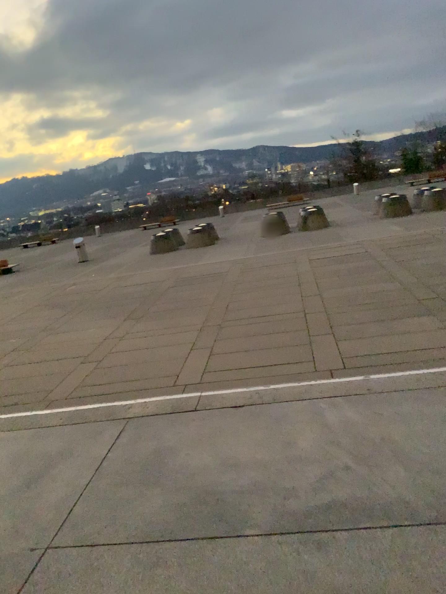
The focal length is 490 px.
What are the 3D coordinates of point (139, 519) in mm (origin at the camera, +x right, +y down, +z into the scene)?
(-426, 1184, 2547)

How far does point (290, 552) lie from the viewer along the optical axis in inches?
85.2

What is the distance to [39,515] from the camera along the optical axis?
272cm

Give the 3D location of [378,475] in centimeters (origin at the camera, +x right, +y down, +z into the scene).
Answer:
(81, 96, 257)

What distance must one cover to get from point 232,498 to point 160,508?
39 cm

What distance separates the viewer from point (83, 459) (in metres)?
3.25

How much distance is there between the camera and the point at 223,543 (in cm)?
228

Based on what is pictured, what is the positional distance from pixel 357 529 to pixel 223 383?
89.8 inches

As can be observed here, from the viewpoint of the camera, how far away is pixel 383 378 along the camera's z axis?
3.61 metres

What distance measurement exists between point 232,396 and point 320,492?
1.45 m

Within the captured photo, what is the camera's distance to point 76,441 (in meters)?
3.52

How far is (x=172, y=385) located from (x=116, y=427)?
947 mm

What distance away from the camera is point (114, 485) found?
290 cm

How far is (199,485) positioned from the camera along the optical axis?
9.05ft

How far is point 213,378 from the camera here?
4520 millimetres

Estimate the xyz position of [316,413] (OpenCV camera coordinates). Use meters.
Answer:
(0.64, 0.84, 3.38)
